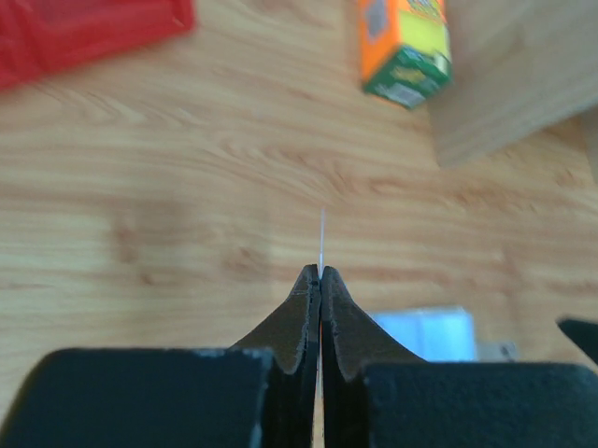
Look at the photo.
Operator: From where the camera sits, does the spot at (48,401) lie nearer than the spot at (316,163)? Answer yes or no.
Robot: Yes.
Operator: how much further back is the spot at (104,133) compared to the spot at (426,423)
Robot: 27.7 centimetres.
Operator: Depth order question: does the spot at (348,44) come after the spot at (188,285) going away from the camera? Answer yes or no.
Robot: Yes.
Operator: Tell me the distance between the camera and the spot at (72,72).
Robot: 30.6 centimetres.
